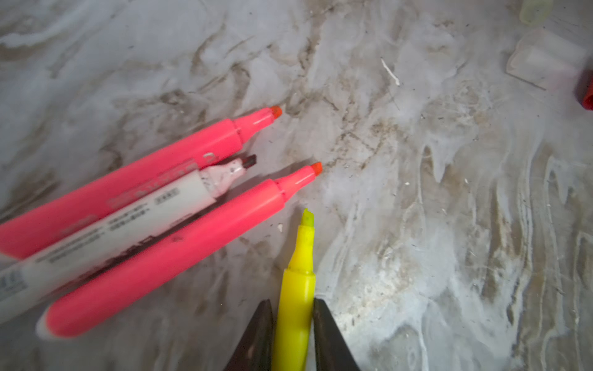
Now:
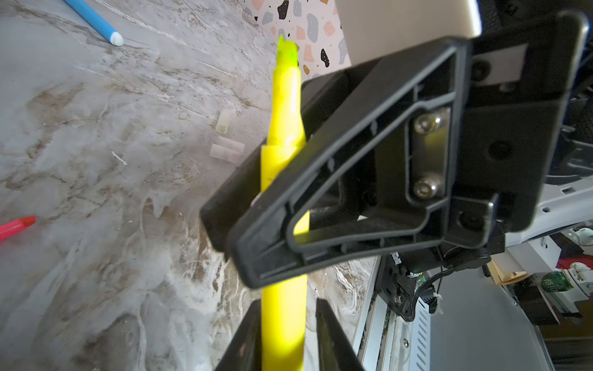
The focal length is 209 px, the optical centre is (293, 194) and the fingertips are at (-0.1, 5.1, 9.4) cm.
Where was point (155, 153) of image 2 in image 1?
[433, 66]
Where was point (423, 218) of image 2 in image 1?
out of view
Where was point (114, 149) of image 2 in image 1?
[384, 56]
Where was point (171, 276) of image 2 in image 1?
[455, 283]
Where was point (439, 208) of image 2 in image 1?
out of view
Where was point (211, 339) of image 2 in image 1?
out of view
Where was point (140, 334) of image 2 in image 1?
[422, 359]
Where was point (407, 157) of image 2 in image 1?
out of view
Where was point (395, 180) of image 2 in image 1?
out of view
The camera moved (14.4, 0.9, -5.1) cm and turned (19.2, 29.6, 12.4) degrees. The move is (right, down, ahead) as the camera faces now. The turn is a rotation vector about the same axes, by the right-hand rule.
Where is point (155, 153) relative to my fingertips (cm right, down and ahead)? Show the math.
Same point in image 1: (433, 66)
Lens distortion: small
With the camera's turn undone = (433, 66) rotated by (-19.2, -29.6, -12.4) degrees = (285, 150)
Disparity in x = 285 - 155 = 130 px
Pixels from centre = 285 - 293 = -8 px
Depth = (focal length · move right - pixels from centre · move ahead) / disparity = (209 · 14.4 - (-8) · (-5.1)) / 130 = (3009.6 - 40.8) / 130 = 2968.8 / 130 = 22.8 cm
Right of the camera ≈ -15.0 cm
Down from the camera ≈ -4.2 cm
From the fingertips = (right, down, depth) - fingertips = (-15.0, -4.2, 22.8) - (-0.1, 5.1, 9.4) = (-14.9, -9.3, 13.4) cm
Would the fingertips close on that exact spot? no
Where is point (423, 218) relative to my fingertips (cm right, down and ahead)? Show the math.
Same point in image 1: out of view, so can't triangulate
Estimated depth ≈ 7.7 cm
Right of the camera = (x - centre x) · depth / focal length = (423 - 293) · 7.7 / 209 = 4.8 cm
Down from the camera = (y - centre y) · depth / focal length = (218 - 194) · 7.7 / 209 = 0.9 cm
From the fingertips = (right, down, depth) - fingertips = (4.8, 0.9, 7.7) - (-0.1, 5.1, 9.4) = (4.9, -4.2, -1.7) cm
Would the fingertips close on that exact spot? no
